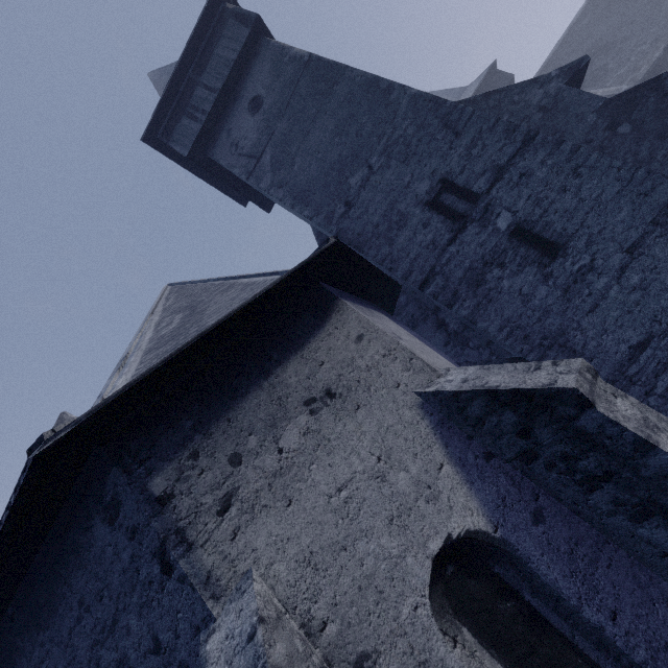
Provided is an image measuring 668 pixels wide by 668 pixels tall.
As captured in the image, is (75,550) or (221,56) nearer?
(75,550)

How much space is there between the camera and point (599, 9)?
790 inches

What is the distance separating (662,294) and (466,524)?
4742mm

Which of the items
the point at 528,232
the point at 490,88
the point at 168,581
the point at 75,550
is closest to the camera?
the point at 168,581

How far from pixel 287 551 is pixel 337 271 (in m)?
3.74

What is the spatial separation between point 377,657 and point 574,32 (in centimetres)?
3183

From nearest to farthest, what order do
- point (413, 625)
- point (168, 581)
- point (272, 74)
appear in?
point (413, 625), point (168, 581), point (272, 74)

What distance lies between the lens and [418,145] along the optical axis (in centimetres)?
673

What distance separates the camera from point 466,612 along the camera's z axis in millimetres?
3000

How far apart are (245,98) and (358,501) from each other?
9814 millimetres

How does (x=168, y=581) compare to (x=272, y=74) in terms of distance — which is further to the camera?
(x=272, y=74)

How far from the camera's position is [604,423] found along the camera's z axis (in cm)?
297

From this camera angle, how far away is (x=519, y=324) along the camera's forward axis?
5812 millimetres

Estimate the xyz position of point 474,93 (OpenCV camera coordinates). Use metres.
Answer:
(9.13, -15.64, 21.72)

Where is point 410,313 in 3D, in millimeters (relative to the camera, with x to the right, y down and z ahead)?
(2101, -557, 9148)

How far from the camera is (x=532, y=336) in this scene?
5.72 metres

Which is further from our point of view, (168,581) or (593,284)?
(593,284)

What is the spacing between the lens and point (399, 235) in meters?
6.80

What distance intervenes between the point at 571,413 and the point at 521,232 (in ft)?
12.9

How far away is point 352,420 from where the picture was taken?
151 inches

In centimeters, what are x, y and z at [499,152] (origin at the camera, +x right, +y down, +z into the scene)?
(301, -330, 609)

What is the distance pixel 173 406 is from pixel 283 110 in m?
7.67

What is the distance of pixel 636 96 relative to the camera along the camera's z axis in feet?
22.8
